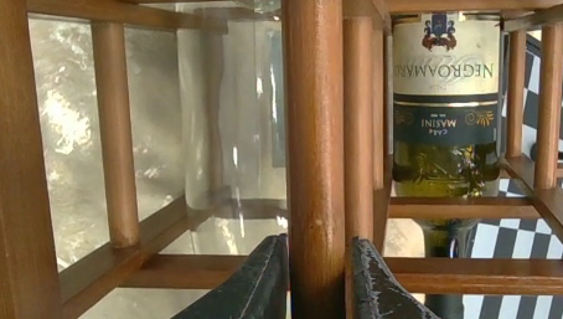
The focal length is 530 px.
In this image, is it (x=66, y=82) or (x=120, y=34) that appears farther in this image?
(x=66, y=82)

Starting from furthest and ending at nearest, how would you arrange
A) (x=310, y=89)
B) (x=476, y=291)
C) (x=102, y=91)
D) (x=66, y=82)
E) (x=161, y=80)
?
(x=161, y=80)
(x=66, y=82)
(x=102, y=91)
(x=476, y=291)
(x=310, y=89)

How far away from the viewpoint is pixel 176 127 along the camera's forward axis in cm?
34.0

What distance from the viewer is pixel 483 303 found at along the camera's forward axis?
51.9 cm

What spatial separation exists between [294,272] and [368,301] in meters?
0.028

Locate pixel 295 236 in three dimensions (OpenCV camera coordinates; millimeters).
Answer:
(3, 17, 117)

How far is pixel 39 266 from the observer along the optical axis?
156mm

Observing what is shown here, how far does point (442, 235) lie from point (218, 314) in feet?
0.994

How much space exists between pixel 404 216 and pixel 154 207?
0.507ft

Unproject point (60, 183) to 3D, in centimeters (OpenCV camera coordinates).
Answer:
(-12.2, 1.3, 31.5)

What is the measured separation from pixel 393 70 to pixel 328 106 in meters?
0.255

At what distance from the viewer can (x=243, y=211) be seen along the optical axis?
0.300 m

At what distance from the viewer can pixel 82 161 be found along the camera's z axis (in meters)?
0.320

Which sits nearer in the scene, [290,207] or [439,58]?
[290,207]

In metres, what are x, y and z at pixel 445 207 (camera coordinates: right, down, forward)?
(0.101, 0.030, 0.318)

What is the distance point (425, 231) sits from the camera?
0.378m

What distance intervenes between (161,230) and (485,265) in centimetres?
14.8

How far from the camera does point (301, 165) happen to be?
0.371 ft

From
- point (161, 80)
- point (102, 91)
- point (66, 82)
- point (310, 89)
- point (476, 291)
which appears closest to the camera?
point (310, 89)

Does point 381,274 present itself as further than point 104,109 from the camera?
No

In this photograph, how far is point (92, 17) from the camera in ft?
0.700

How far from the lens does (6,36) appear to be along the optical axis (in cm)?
13.8

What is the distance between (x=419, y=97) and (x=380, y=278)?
0.809 feet
